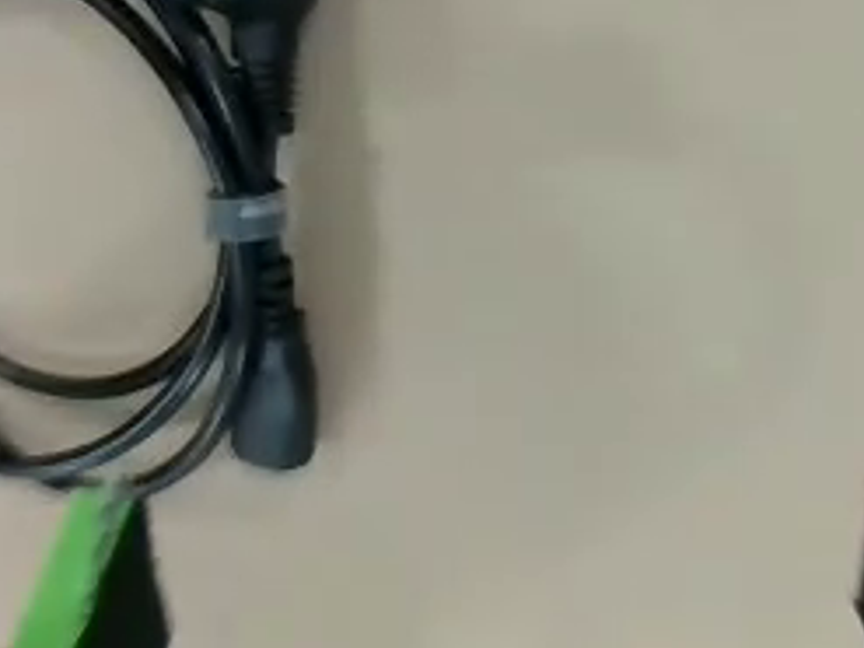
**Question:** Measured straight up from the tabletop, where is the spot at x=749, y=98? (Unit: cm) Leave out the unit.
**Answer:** 0.0

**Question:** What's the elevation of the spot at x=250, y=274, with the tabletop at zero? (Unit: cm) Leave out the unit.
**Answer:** 2.7

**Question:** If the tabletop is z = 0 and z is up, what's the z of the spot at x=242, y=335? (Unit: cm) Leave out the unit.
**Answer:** 2.5

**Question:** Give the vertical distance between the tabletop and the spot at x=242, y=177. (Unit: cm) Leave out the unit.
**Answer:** 2.6

